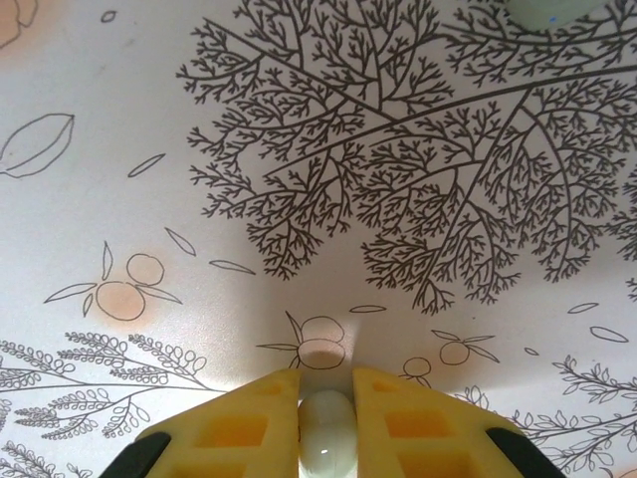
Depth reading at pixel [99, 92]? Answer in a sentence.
The camera sees pixel [99, 92] at a depth of 7.2 centimeters.
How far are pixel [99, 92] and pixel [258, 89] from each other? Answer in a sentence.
The distance of pixel [99, 92] from pixel [258, 89] is about 3.0 centimeters.
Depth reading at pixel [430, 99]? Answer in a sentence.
Seen from the camera, pixel [430, 99] lies at a depth of 6.9 centimeters.
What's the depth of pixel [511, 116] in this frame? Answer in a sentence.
Measured from the camera, pixel [511, 116] is 6.9 centimeters away.
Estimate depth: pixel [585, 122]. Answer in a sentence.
Pixel [585, 122] appears at a camera distance of 6.9 centimeters.
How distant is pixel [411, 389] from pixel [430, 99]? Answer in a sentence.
The distance of pixel [430, 99] from pixel [411, 389] is about 5.6 centimeters.
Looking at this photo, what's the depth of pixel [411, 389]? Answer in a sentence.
Seen from the camera, pixel [411, 389] lies at a depth of 7.7 centimeters.
